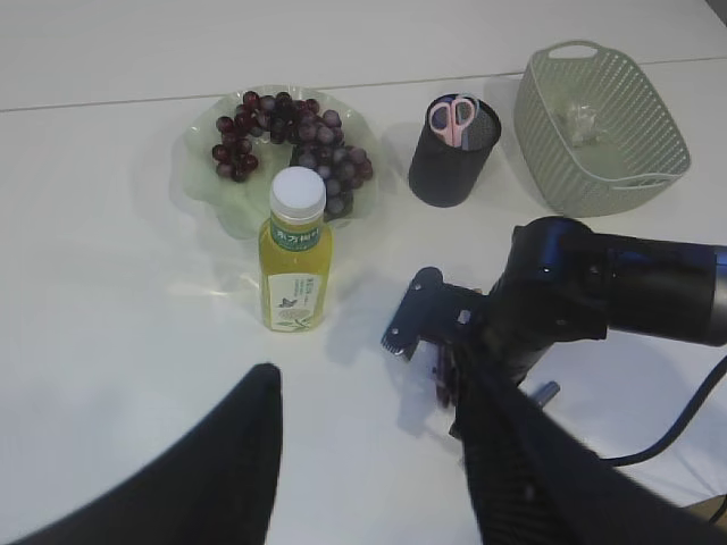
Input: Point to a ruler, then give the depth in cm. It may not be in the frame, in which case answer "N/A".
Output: N/A
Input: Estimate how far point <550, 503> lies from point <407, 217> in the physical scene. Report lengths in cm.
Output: Roughly 58.2 cm
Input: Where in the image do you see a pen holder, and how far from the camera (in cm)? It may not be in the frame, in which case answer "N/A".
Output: <449, 170>, 60.5 cm
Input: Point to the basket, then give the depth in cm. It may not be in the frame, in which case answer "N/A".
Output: <636, 159>, 70.4 cm
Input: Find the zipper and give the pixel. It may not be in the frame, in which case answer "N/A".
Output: N/A
